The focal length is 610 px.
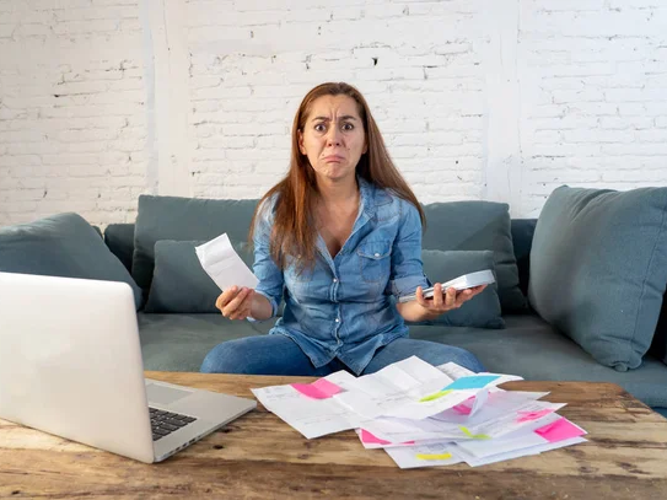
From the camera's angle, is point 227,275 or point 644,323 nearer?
point 227,275

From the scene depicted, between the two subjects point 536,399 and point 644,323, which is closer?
point 536,399

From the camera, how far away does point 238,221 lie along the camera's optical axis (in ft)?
8.27

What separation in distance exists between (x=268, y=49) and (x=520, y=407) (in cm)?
228

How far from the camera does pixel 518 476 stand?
834 millimetres

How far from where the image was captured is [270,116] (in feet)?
9.48

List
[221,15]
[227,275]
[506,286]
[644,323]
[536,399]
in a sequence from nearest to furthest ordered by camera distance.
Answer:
[536,399], [227,275], [644,323], [506,286], [221,15]

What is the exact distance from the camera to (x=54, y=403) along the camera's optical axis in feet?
3.14

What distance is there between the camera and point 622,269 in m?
1.78

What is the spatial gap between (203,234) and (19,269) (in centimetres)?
74

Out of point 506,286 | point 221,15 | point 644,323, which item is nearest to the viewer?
point 644,323

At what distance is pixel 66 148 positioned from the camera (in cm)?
306

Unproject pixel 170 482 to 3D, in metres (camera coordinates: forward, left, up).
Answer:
(0.84, 0.22, -0.32)

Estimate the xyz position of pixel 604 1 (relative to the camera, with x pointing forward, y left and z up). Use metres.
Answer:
(2.63, -1.17, 1.07)

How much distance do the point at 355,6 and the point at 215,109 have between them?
0.81 m

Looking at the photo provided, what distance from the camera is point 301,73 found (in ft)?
9.34

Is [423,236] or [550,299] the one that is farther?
[423,236]

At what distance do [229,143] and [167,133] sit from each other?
0.31 m

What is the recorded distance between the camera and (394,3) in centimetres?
275

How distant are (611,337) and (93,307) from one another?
1.46 meters

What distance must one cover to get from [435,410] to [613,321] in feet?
3.47

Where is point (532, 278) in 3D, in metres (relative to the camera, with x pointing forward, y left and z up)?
(2.29, -0.74, -0.11)

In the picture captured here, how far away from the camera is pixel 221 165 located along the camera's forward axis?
295 centimetres
